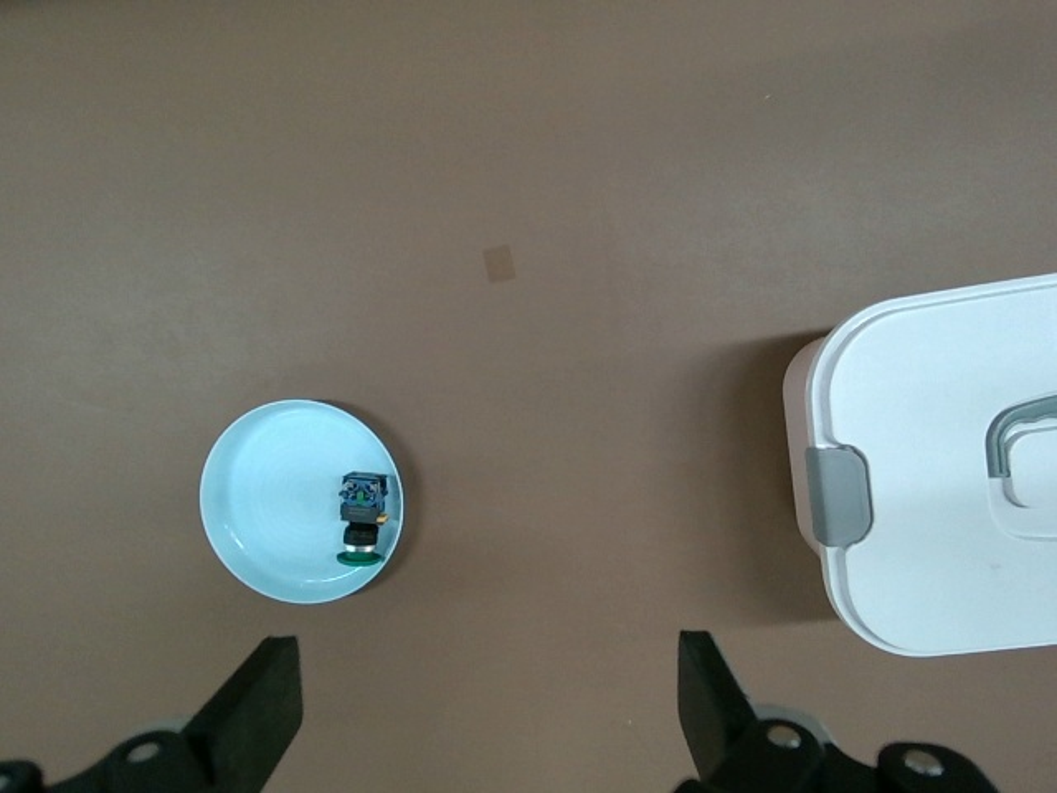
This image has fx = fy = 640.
<question>Before I do anything, I need to know how wide the light blue plate at 273,471 is.
1: 27.6 centimetres
2: 41.5 centimetres
3: 12.2 centimetres
4: 18.4 centimetres</question>
<answer>4</answer>
<question>Depth estimate for the light blue plate at 273,471, please.
1: 24.1 centimetres
2: 15.5 centimetres
3: 37.5 centimetres
4: 58.4 centimetres</question>
<answer>4</answer>
